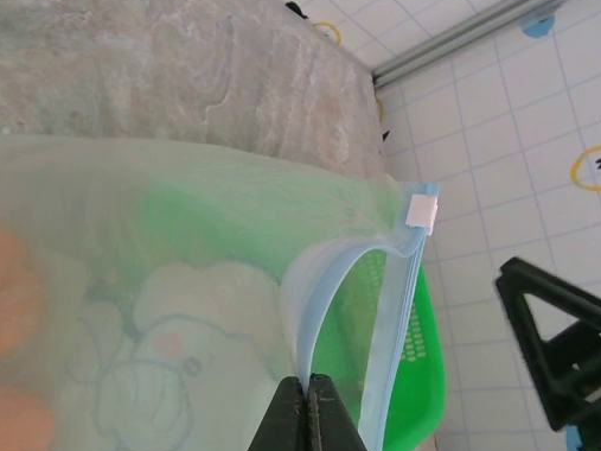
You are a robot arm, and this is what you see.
Q: Distance of the green basket seen at (420, 356) from camera < 90 centimeters?
A. Yes
B. No
A: A. Yes
Q: How far from pixel (417, 96) is the green basket seen at (420, 356)?
A. 78 centimeters
B. 52 centimeters
A: B. 52 centimeters
Q: Quick check: how far is pixel (133, 383) from pixel (592, 147)?
A. 69 centimeters
B. 40 centimeters
A: A. 69 centimeters
Q: distance camera pixel (128, 138)
A. 40 centimeters
B. 63 centimeters
A: A. 40 centimeters
Q: What distance separates pixel (112, 2) from the camera?
A. 42 centimeters
B. 26 centimeters
A: A. 42 centimeters
Q: Are the camera and pixel (133, 383) separated by more than 12 centimeters?
A. Yes
B. No
A: A. Yes
